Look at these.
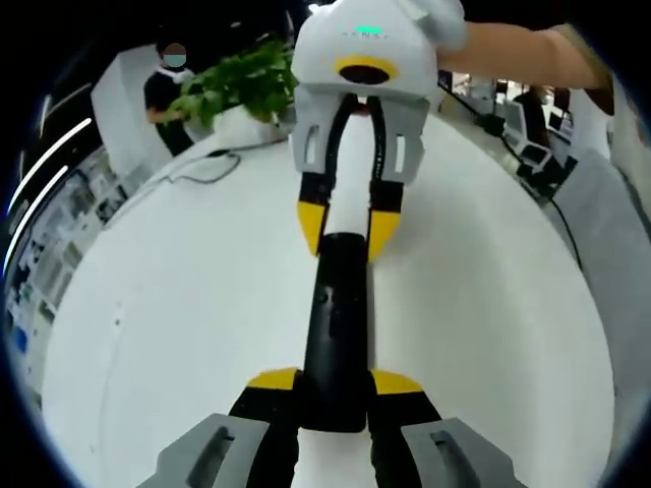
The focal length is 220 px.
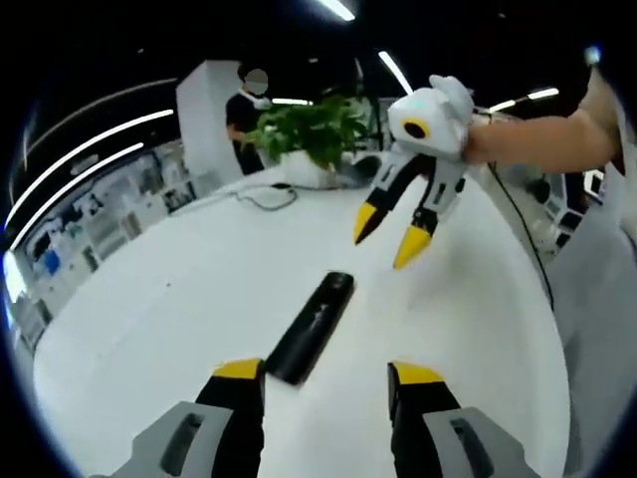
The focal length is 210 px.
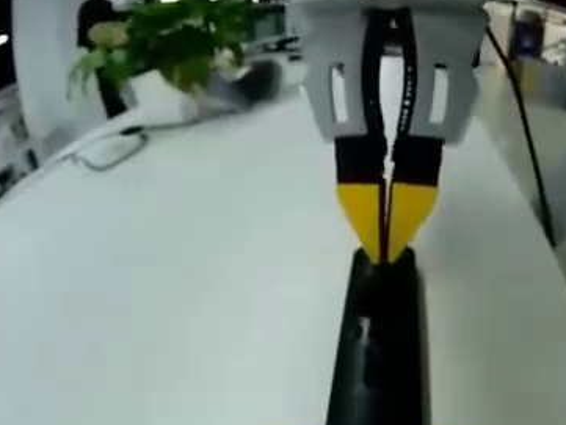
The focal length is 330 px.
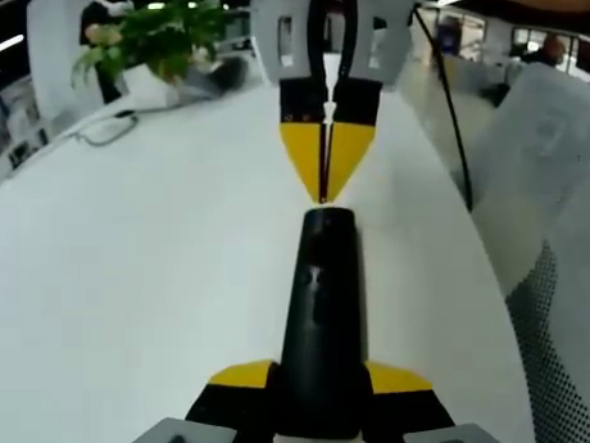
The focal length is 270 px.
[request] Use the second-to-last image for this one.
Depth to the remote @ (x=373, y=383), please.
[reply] 11.6 cm
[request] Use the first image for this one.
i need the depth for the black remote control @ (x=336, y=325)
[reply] 12.6 cm
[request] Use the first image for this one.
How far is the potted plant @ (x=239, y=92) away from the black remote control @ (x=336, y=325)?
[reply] 51.6 cm
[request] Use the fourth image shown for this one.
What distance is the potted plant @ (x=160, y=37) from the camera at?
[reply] 43.1 cm
